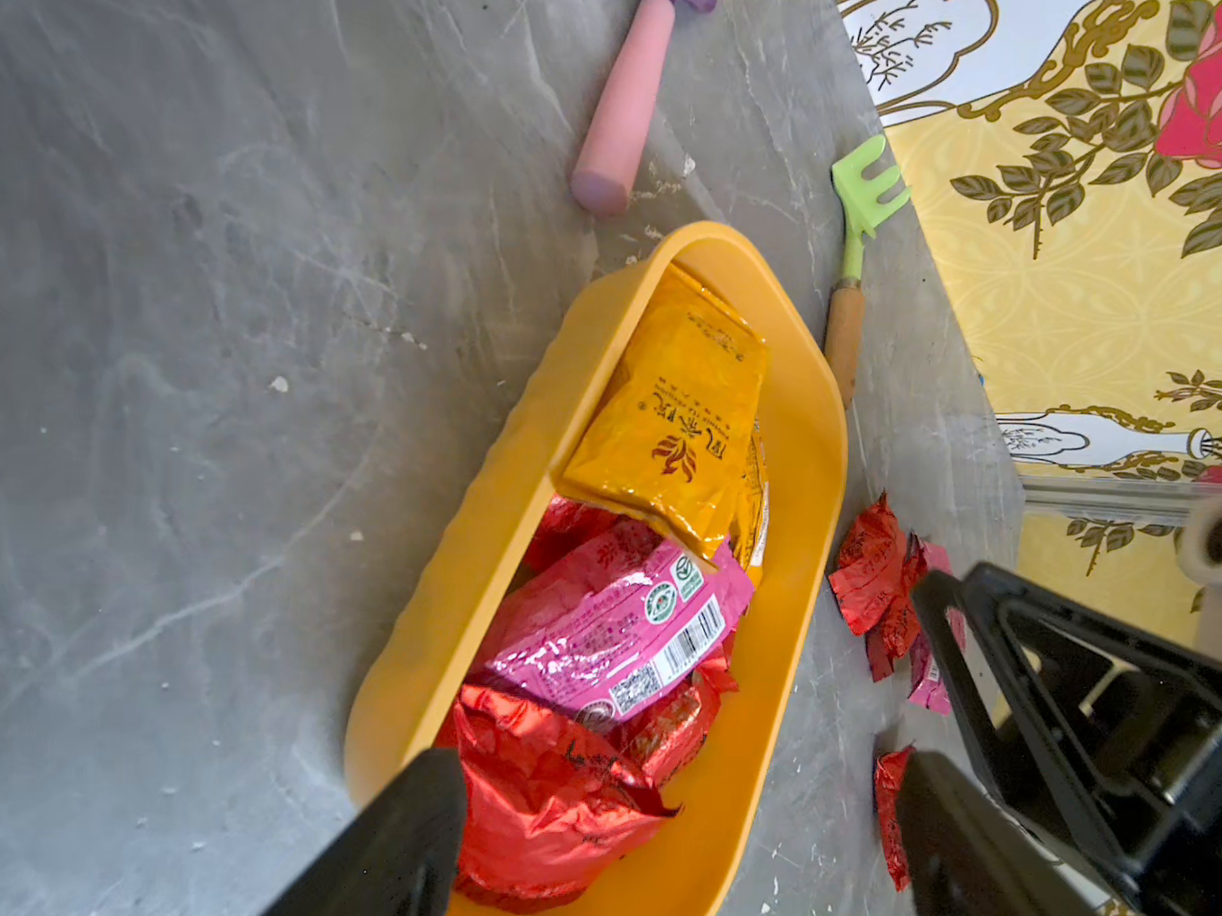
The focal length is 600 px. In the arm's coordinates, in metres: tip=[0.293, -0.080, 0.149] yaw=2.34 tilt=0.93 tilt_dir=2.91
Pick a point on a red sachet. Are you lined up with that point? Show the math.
Red sachet: pixel (568, 806)
Where the gripper would land if lowered straight down: (330, 608)
Gap right in the image ≈ 0.040 m
Gap up in the image ≈ -0.050 m
Image right, in the arm's axes = (cos(yaw), sin(yaw)) = (cos(2.34), sin(2.34)) = (-0.696, 0.718)
Image up, in the arm's axes = (-sin(yaw), cos(yaw)) = (-0.718, -0.696)
Move = gap right × image right + gap up × image up = 0.040 × (-0.696, 0.718) + (-0.050) × (-0.718, -0.696) = (0.008, 0.064) m
New position = tip + move = (0.293, -0.080) + (0.008, 0.064) = (0.301, -0.016) m
Distance to move = √(0.008² + 0.064²) = 0.064 m
Lined up (within 0.02 m)? 0.064 ≥ 0.02, so no
